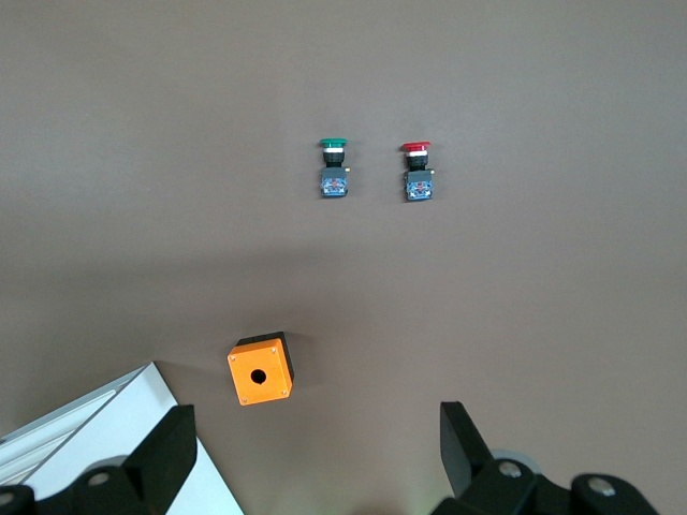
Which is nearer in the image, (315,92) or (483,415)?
(315,92)

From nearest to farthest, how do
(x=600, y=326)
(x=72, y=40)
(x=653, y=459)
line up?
(x=72, y=40), (x=600, y=326), (x=653, y=459)

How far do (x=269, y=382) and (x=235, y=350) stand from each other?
67 millimetres

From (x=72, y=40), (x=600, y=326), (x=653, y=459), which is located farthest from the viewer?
(x=653, y=459)

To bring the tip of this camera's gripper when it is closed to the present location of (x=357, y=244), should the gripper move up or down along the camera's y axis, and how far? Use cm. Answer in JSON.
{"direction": "up", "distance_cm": 8.2}

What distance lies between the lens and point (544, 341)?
0.633 m

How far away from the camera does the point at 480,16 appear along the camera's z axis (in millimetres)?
548

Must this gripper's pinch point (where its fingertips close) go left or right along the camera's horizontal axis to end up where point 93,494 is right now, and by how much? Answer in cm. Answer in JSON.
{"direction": "left", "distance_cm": 4.9}

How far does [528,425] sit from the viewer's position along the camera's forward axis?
66.1cm

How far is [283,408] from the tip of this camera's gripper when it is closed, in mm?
536

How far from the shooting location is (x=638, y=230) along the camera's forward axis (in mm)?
599

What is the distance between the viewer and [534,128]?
575mm

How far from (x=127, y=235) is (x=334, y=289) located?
12.50 inches

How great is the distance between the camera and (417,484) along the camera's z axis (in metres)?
0.686

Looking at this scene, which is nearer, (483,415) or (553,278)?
(553,278)

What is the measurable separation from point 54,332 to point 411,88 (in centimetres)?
65.1

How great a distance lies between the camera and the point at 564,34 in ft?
1.806

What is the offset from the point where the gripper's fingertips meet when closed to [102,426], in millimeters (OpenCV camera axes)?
(-279, 139, 325)

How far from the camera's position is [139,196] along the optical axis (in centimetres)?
60.2

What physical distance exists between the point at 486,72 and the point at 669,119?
0.263 m

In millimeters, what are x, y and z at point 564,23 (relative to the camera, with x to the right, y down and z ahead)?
(290, -315, 548)

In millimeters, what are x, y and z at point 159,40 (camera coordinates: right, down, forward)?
(-254, -298, 560)

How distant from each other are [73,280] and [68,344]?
10.6cm

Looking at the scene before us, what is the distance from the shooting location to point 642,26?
1.794ft

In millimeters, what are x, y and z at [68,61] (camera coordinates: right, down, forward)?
(-384, -273, 568)

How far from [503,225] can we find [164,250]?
0.501 meters
